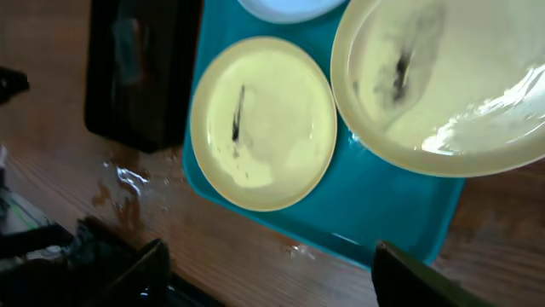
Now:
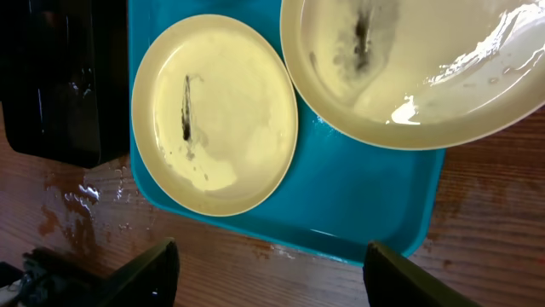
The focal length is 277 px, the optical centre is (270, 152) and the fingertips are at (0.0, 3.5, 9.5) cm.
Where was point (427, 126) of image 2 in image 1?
[452, 157]
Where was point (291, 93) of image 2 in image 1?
[333, 112]
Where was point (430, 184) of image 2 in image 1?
[447, 209]
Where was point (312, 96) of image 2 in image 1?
[351, 117]
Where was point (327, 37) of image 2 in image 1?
[371, 69]
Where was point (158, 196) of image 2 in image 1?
[203, 185]
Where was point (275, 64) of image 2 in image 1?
[322, 86]
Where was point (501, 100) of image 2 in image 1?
[520, 142]
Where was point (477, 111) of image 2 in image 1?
[498, 149]
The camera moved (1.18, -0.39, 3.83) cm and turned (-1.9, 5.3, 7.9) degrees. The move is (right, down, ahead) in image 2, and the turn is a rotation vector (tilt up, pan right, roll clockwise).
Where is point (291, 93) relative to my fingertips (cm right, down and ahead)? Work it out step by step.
Same point in image 1: (333, 112)
Lens distortion: small
With the camera's turn undone = (333, 112) rotated by (1.9, -5.3, -7.9) degrees = (300, 97)
Disparity in x = 300 - 291 = 9 px, too small to triangulate
Estimated depth ≈ 23.7 cm
Right of the camera = (x - centre x) · depth / focal length = (291 - 270) · 23.7 / 277 = 1.8 cm
Down from the camera = (y - centre y) · depth / focal length = (93 - 152) · 23.7 / 277 = -5.0 cm
Offset = (right, down, depth) - fingertips = (1.8, -5.0, 23.7) - (0.0, 3.5, 9.5) = (1.8, -8.5, 14.2) cm
Is that point where the fingertips would close? no
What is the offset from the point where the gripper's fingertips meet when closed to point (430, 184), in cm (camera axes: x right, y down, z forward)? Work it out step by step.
Same point in image 1: (447, 209)
Lens distortion: small, but the shift is too small to rely on once the turn is undone
Estimated depth ≈ 20.1 cm
Right of the camera = (x - centre x) · depth / focal length = (430 - 270) · 20.1 / 277 = 11.6 cm
Down from the camera = (y - centre y) · depth / focal length = (184 - 152) · 20.1 / 277 = 2.3 cm
Offset = (right, down, depth) - fingertips = (11.6, 2.3, 20.1) - (0.0, 3.5, 9.5) = (11.6, -1.2, 10.6) cm
Is that point where the fingertips would close? no
